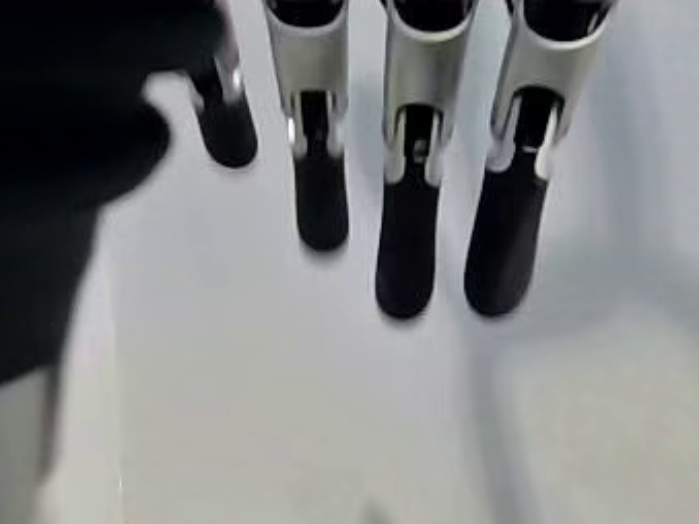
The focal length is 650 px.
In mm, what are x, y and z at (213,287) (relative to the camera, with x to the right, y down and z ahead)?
(-105, 20, 505)

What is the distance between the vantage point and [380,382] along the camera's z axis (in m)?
0.42

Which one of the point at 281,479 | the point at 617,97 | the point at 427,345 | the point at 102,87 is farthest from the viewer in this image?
the point at 281,479

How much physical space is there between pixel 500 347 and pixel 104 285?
0.37 m

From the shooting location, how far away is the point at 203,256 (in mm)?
509

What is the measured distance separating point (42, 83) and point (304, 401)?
0.42 m

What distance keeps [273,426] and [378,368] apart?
0.11 meters

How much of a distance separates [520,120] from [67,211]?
8.7cm

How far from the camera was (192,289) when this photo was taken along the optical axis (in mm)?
518

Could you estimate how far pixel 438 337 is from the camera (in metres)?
0.40

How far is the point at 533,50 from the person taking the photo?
116 mm

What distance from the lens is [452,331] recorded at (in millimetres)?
389

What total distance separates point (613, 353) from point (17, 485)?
0.30 metres

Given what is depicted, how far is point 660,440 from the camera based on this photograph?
0.33 metres

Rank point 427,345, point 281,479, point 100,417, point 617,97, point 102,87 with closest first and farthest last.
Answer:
point 102,87, point 617,97, point 427,345, point 281,479, point 100,417

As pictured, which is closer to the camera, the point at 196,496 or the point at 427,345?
the point at 427,345

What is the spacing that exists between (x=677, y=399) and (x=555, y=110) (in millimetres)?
249

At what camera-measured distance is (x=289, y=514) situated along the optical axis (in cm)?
47.3

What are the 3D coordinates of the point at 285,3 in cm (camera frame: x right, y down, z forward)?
(-1.2, -4.9, 12.6)

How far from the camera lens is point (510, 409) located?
1.217 ft

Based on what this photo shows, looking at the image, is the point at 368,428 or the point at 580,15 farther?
the point at 368,428

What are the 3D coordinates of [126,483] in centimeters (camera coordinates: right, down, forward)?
(-19.9, 19.9, 58.2)

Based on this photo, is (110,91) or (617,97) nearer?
(110,91)
